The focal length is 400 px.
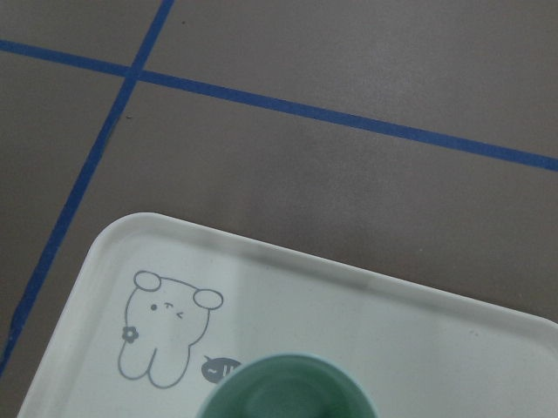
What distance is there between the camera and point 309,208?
27.5 cm

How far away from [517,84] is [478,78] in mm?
29

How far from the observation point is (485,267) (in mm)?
259

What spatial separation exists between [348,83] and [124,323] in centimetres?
23.2

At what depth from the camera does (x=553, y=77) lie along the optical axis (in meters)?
0.306

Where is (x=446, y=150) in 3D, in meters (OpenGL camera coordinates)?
(0.120, 0.041, -0.287)

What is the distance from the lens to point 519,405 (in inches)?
9.03

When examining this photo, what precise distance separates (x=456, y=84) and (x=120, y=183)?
259mm

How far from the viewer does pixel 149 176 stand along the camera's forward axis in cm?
28.7

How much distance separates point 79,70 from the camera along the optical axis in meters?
0.318

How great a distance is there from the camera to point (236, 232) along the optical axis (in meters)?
0.271

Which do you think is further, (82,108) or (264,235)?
(82,108)

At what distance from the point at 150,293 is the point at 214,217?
64 millimetres

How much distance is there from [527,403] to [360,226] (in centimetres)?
13.9

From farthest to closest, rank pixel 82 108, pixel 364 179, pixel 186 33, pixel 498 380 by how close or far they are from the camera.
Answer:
pixel 186 33 → pixel 82 108 → pixel 364 179 → pixel 498 380

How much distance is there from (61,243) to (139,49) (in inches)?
6.46

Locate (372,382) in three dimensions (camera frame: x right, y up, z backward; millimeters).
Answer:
(55, -103, -235)

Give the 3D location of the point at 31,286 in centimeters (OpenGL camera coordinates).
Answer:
(-16.2, -5.2, -26.3)

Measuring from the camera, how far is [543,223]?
268mm

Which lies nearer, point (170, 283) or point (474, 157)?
point (170, 283)

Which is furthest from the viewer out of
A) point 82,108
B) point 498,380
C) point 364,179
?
point 82,108

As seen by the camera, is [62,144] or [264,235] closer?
[264,235]

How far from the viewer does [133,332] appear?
9.77 inches
